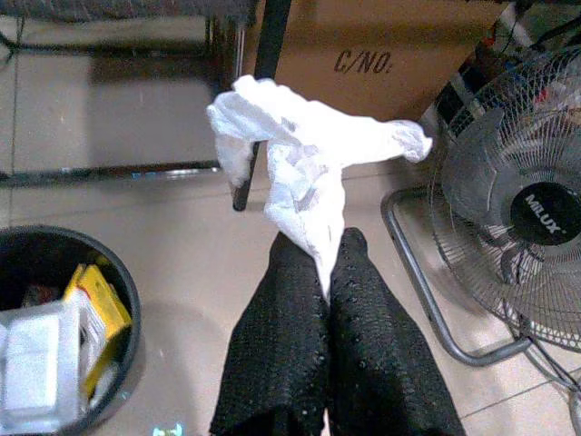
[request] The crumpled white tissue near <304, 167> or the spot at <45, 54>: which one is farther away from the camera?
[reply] spot at <45, 54>
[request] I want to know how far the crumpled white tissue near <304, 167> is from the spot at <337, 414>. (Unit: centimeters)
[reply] 5.2
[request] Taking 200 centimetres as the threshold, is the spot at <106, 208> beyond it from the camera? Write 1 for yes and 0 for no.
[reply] 0
